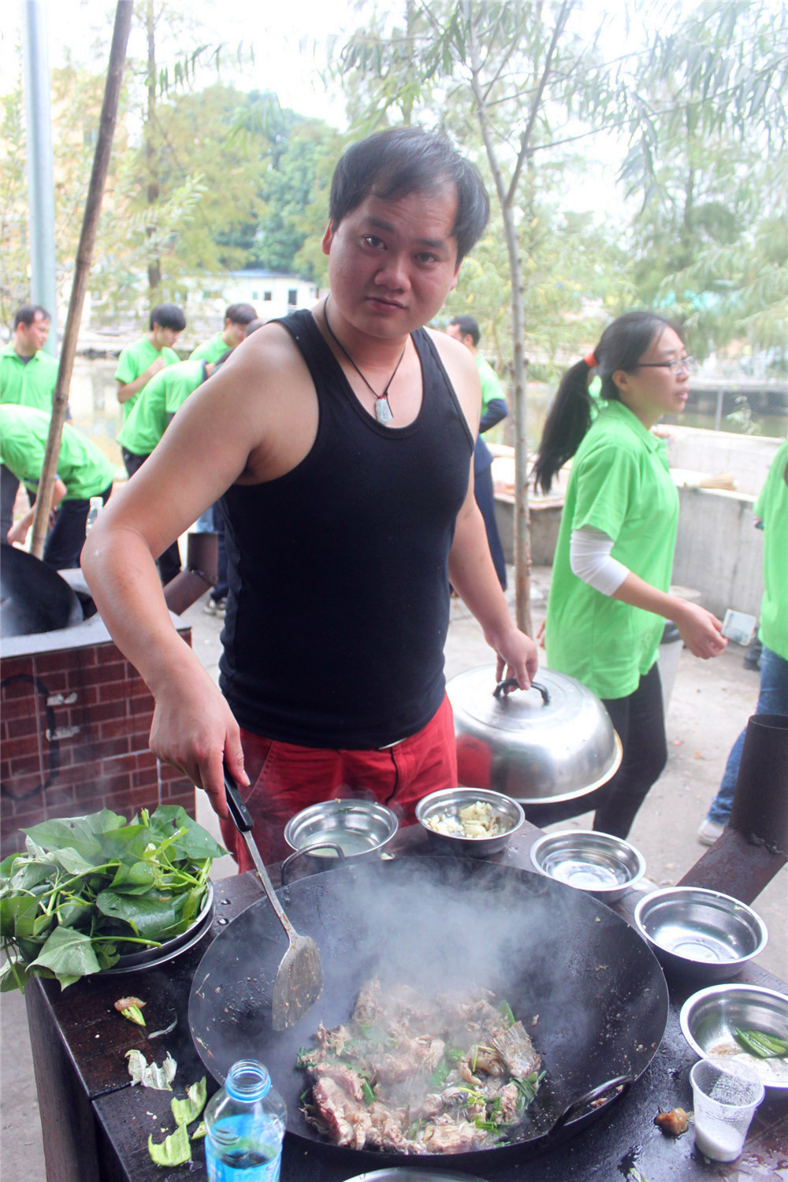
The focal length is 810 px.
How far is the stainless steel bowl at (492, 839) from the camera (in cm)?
189.7
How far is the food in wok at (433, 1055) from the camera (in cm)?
130.5
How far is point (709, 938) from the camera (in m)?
1.597
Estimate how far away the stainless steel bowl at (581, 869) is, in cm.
181.0
